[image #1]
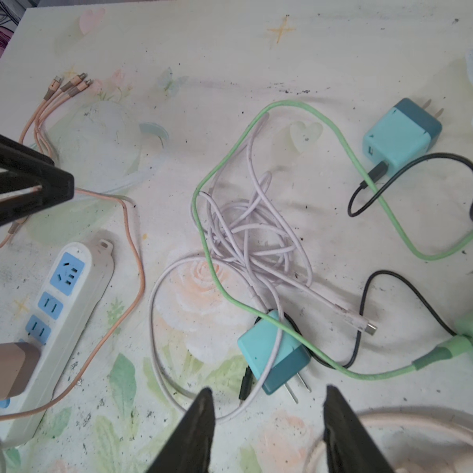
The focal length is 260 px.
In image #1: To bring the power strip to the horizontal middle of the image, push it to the right.
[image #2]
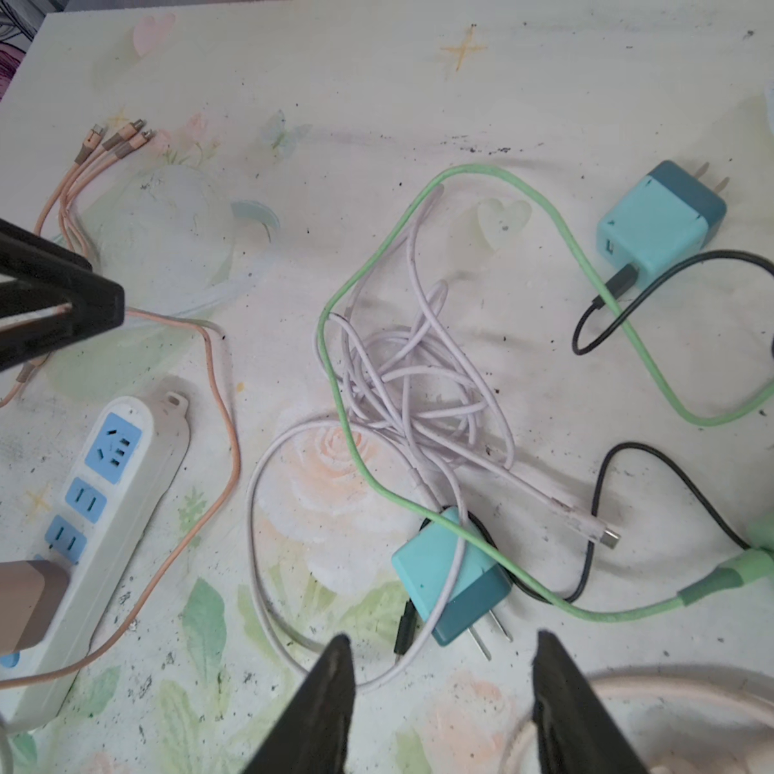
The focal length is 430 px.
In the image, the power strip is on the left.
